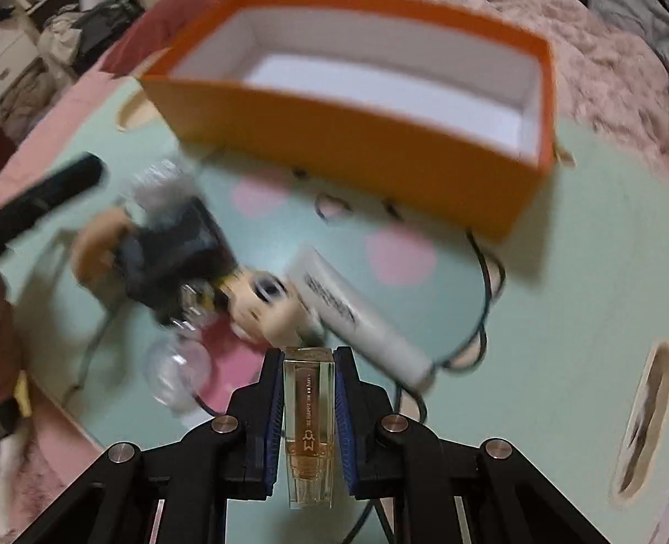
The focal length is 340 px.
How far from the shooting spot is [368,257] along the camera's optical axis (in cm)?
17.6

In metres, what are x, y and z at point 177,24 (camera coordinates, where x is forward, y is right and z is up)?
(0.631, -0.389, 0.641)

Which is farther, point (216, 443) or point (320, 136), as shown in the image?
point (320, 136)

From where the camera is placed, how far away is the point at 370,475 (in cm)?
6.6

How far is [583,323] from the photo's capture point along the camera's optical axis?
149mm

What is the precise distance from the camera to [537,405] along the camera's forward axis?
0.450ft

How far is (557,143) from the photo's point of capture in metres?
0.197

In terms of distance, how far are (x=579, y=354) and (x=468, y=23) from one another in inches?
8.30

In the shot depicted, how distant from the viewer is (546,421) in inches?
5.26

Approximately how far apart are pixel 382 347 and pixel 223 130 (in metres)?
0.157

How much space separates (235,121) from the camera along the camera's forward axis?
17.5cm

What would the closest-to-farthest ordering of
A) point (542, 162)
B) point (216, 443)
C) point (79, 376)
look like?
point (216, 443) < point (542, 162) < point (79, 376)

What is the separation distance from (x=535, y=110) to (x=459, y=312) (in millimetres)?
129

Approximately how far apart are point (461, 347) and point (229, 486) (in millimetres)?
124

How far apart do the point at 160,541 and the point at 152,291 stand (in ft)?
0.439

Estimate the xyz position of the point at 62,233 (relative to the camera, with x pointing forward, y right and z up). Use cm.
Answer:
(20.7, -21.7, 3.1)

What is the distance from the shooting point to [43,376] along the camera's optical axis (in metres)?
0.161

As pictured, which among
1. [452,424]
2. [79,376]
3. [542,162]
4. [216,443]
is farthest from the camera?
[79,376]

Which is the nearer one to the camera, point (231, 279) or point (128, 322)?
point (231, 279)

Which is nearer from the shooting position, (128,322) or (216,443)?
(216,443)

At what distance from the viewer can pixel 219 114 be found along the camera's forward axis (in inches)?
6.87

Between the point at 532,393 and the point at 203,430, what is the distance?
148 millimetres

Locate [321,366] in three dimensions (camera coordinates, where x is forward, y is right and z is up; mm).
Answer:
(123, -5, -35)
